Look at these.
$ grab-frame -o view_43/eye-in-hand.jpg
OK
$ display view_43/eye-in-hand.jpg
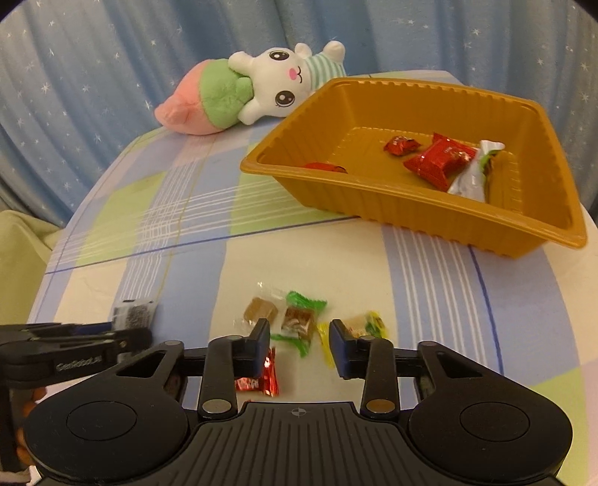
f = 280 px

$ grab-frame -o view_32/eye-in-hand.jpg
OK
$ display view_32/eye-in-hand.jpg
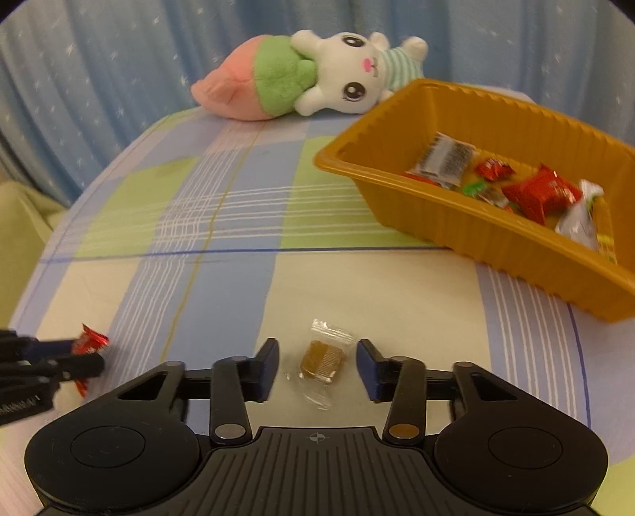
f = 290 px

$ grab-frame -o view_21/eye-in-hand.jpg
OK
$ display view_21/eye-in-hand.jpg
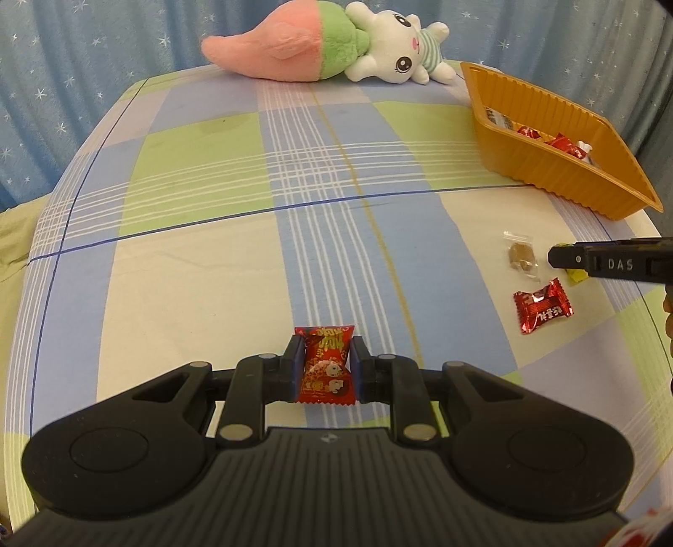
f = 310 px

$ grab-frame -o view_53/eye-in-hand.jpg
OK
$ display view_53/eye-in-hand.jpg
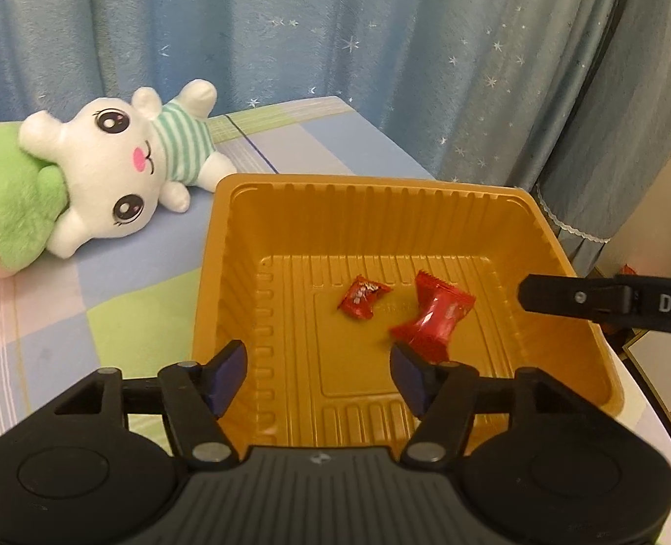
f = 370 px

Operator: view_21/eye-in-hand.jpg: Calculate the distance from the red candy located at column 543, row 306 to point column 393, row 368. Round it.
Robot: 17 centimetres
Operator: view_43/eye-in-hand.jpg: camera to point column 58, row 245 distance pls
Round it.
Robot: 41 centimetres
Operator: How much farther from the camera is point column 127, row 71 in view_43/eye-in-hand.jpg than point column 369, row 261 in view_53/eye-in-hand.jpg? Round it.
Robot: 19 centimetres
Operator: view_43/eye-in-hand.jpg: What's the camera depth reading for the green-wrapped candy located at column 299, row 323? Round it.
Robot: 19 centimetres
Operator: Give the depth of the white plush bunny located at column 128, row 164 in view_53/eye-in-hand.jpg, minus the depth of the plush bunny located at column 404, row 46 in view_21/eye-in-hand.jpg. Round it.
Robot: -11 centimetres
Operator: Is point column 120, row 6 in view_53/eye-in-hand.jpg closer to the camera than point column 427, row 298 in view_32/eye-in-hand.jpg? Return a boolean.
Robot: false
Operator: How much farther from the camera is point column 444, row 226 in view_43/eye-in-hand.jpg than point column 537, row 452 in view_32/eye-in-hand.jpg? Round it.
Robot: 15 centimetres
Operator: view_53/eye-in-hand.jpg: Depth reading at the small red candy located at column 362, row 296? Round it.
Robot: 27 centimetres
